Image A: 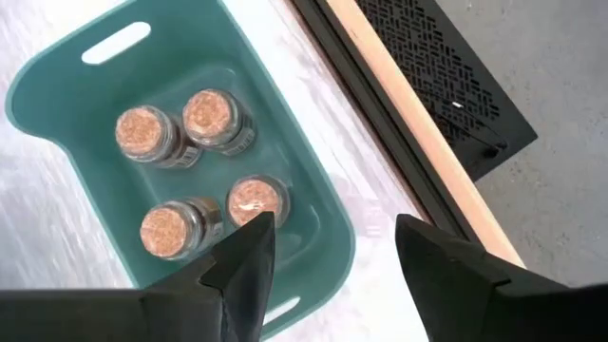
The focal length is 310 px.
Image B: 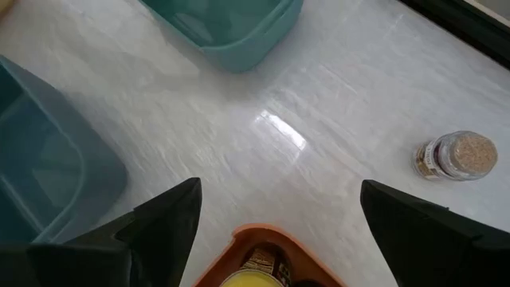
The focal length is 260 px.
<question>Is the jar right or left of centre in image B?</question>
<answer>right</answer>
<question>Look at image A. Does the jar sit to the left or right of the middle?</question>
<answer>left</answer>
